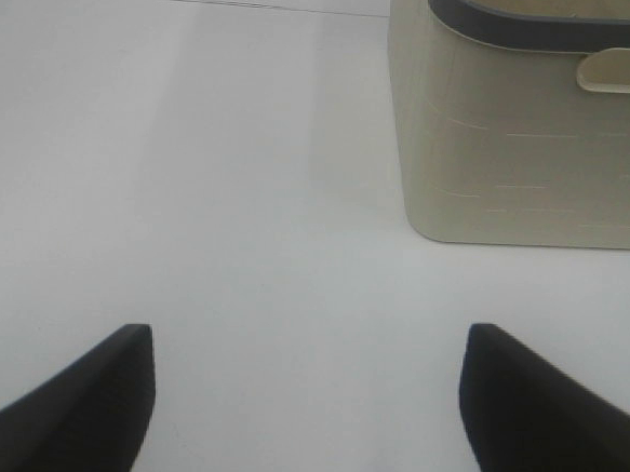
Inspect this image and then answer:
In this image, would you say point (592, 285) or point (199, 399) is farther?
point (592, 285)

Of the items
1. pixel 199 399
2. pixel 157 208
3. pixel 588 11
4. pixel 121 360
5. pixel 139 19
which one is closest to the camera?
pixel 121 360

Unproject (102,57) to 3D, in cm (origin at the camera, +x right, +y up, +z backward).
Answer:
(-24.2, 20.3, -61.1)

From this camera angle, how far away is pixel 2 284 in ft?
1.367

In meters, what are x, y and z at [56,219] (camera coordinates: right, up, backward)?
(-0.218, 0.014, -0.458)

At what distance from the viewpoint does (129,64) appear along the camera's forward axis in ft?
1.984

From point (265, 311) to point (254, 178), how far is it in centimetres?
14.2

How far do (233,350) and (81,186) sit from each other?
22.0cm

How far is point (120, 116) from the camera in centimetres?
54.7

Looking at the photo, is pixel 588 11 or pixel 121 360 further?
pixel 588 11

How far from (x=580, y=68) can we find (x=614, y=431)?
277 millimetres

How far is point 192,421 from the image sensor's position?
35.4 centimetres

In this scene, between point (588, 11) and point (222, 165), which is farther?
point (588, 11)

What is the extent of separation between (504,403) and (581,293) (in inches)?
14.35

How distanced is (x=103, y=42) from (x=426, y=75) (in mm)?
436

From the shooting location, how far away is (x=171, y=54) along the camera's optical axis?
61.9 cm

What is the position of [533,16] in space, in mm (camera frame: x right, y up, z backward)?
(119, 120, -296)

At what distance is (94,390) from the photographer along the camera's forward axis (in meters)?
0.090

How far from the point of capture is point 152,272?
0.426 meters

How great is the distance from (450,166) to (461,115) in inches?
1.81

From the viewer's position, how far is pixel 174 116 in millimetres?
548

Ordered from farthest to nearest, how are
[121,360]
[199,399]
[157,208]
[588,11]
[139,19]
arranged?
[139,19] → [588,11] → [157,208] → [199,399] → [121,360]

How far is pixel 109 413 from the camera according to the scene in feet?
0.314
